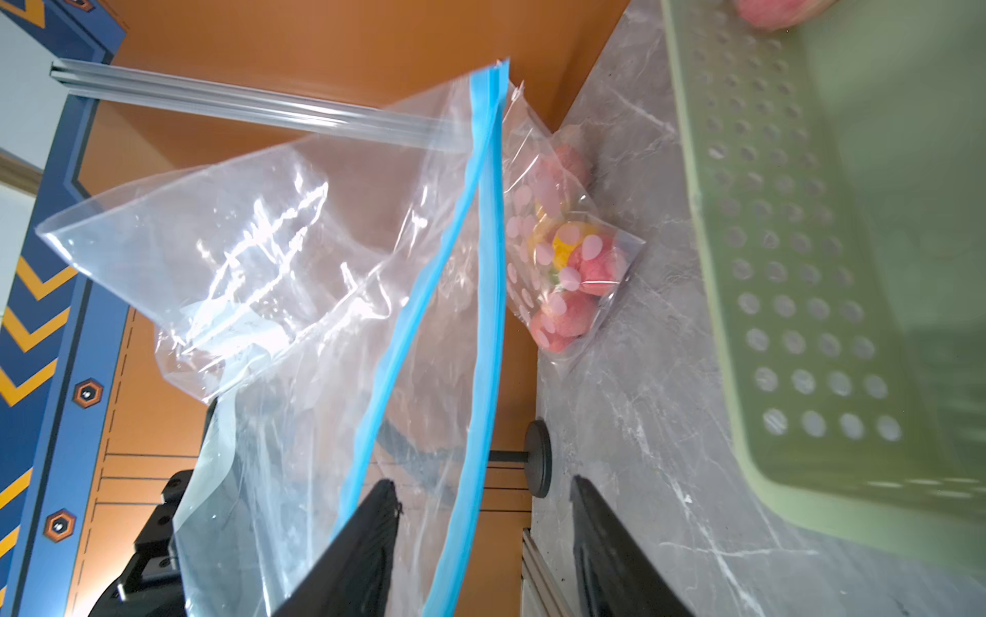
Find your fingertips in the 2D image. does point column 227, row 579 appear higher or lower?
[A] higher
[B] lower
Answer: [B] lower
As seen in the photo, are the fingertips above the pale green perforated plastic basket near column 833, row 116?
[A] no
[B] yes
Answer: [A] no
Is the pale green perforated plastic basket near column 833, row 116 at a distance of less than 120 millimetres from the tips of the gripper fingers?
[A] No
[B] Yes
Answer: [A] No
